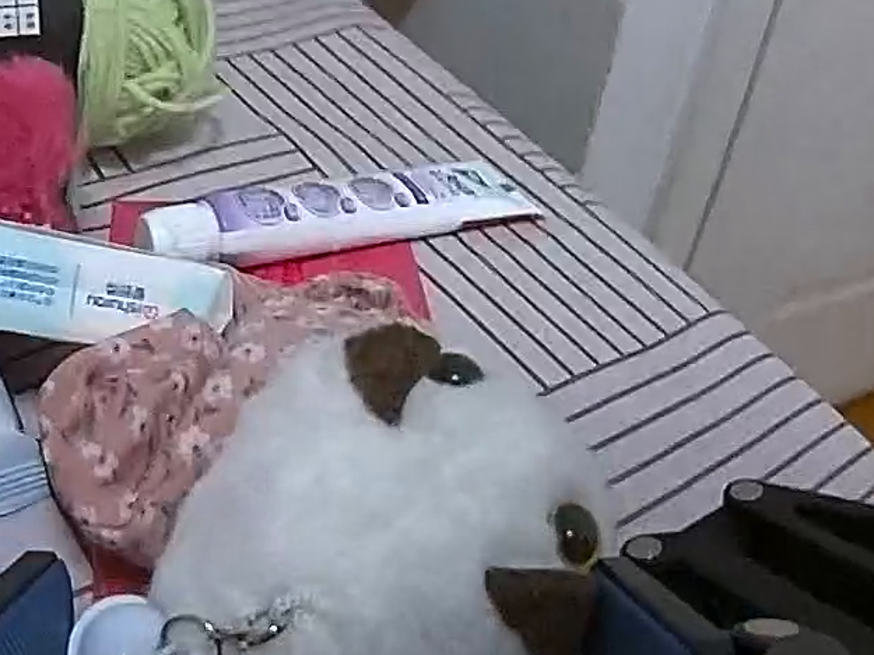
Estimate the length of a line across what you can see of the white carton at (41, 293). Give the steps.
Physical span ≈ 2.3 cm
Edges: (34, 337), (53, 231)
Span in pixels = √((53 - 34)² + (337 - 231)²) = 108 px
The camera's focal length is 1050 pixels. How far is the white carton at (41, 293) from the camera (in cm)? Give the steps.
Distance from the camera = focal length × physical span / span in pixels = 1050 × 2.3 / 108 = 22.4 cm
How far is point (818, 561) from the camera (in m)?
0.17
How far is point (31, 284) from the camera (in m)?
0.21
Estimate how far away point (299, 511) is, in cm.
13.4
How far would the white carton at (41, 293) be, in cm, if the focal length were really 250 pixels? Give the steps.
Distance from the camera = focal length × physical span / span in pixels = 250 × 2.3 / 108 = 5.3 cm
